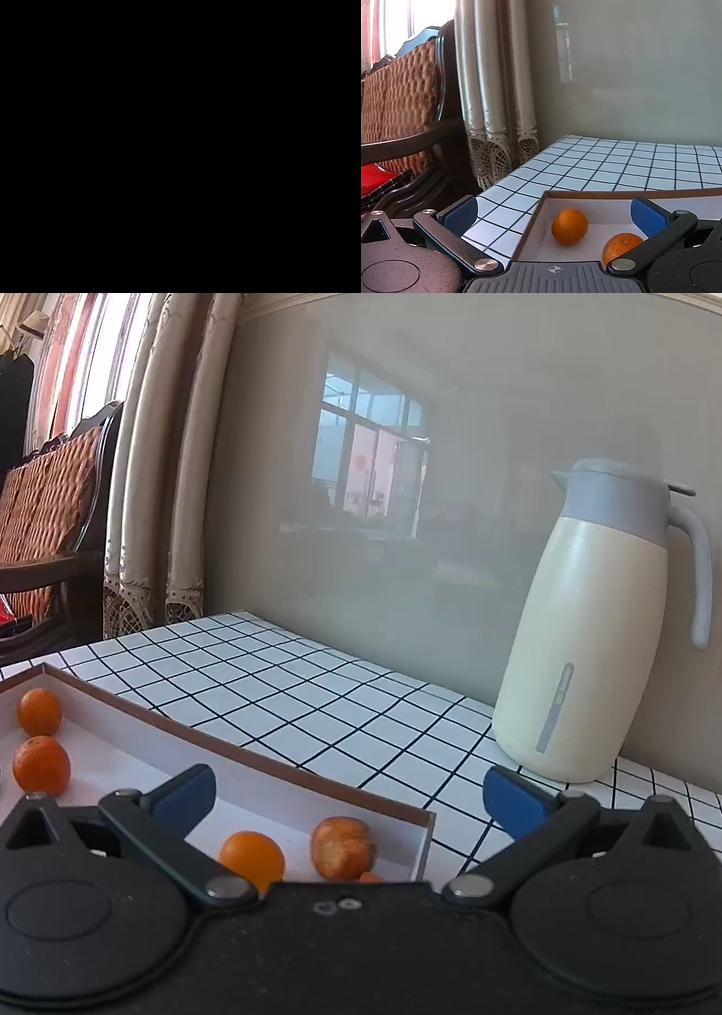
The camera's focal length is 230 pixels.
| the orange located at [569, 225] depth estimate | 23 cm |
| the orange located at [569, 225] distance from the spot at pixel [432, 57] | 70 cm |
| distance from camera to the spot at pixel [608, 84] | 56 cm |
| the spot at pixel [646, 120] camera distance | 54 cm |
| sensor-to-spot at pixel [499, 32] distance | 56 cm |
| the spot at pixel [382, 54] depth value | 141 cm |
